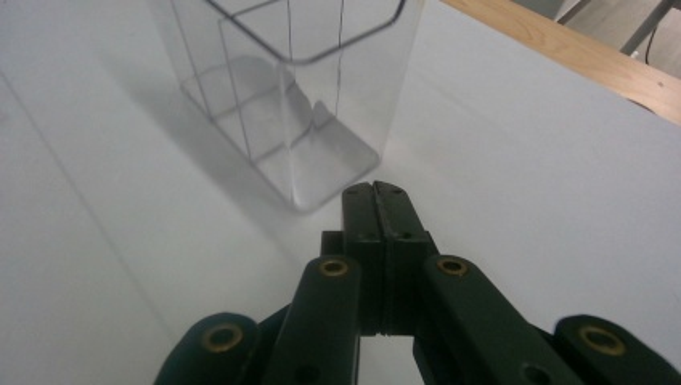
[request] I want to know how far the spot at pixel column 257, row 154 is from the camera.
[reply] 17.4 cm
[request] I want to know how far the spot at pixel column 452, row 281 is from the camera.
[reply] 6.8 cm
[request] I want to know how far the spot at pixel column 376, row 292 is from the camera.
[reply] 8.0 cm
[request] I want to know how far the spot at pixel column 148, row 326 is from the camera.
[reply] 14.1 cm
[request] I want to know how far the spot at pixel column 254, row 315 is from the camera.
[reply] 14.6 cm
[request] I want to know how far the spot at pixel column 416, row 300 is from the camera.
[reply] 7.8 cm
